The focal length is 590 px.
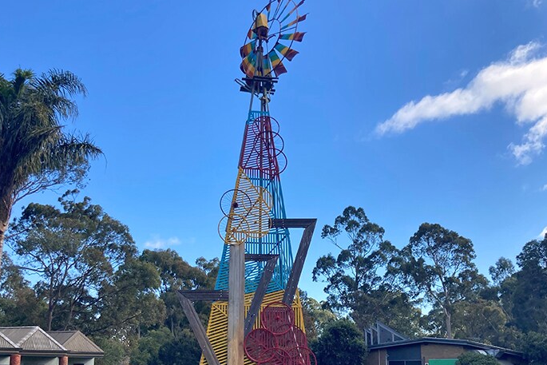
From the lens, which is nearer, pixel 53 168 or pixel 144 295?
pixel 53 168

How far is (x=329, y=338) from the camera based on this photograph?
2619 cm

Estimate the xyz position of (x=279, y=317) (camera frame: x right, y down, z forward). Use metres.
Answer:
(0.15, 3.67, 16.04)

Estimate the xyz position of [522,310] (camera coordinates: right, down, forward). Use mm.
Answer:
(15007, 7696, 35434)

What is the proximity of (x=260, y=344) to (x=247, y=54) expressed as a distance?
8.84m

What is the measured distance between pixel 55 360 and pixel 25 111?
1750 cm

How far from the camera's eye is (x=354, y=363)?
25.8 m

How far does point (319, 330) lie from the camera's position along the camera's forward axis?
133 ft

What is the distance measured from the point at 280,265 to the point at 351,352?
10.6 m

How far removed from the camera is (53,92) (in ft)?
39.5

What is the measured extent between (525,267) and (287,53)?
24.2 meters

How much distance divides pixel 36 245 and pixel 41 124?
69.6ft

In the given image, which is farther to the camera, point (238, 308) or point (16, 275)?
point (16, 275)

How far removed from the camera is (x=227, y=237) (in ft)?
43.0

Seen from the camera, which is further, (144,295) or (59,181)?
(144,295)

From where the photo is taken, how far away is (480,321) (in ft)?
121

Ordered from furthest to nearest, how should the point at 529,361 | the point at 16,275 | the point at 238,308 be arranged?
1. the point at 16,275
2. the point at 529,361
3. the point at 238,308

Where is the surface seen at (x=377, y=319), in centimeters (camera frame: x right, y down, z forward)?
(650, 860, 3687)

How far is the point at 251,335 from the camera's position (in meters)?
15.3

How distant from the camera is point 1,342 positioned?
21946 millimetres

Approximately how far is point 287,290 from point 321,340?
445 inches

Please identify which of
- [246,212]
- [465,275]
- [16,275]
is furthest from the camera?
[465,275]

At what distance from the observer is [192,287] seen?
137ft
